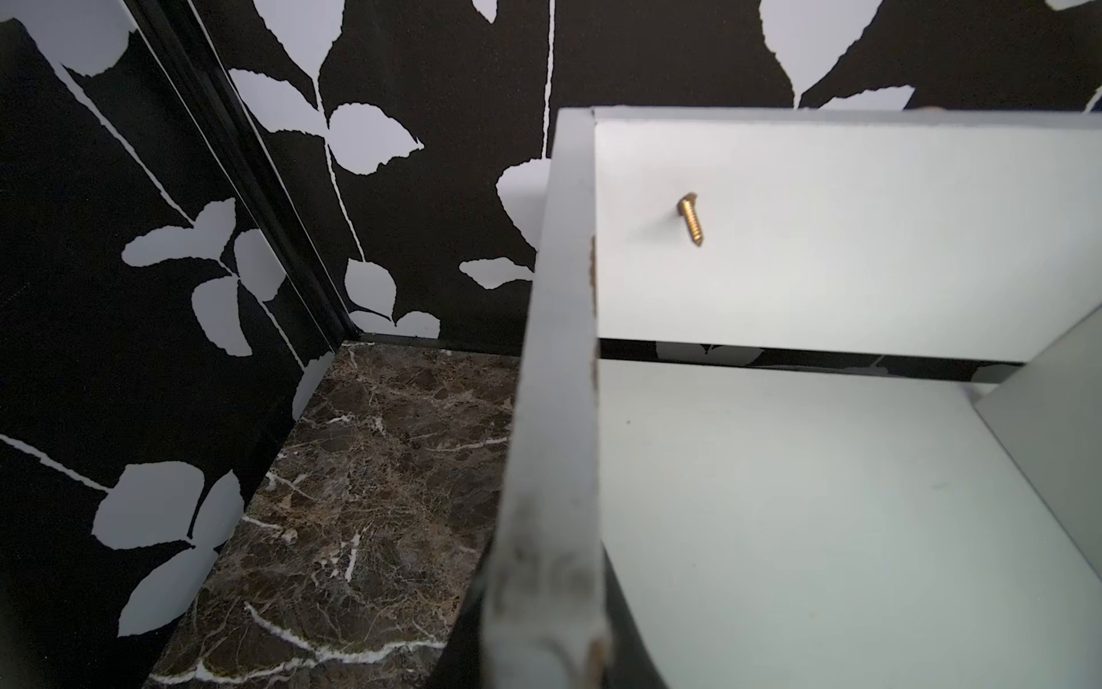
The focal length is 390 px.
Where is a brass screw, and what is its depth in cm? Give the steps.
Pixel: (686, 206)
Opposite edges: (686, 195), (692, 241)
Span in pixels = √((692 − 686)² + (241 − 195)²) = 46 px
Real span ≈ 1.4 cm
Depth = focal length × real span / span in pixels = 390 × 1.4 / 46 = 11.9 cm
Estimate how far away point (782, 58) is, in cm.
29.0
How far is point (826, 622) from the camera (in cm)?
12.5
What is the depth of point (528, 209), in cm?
40.6
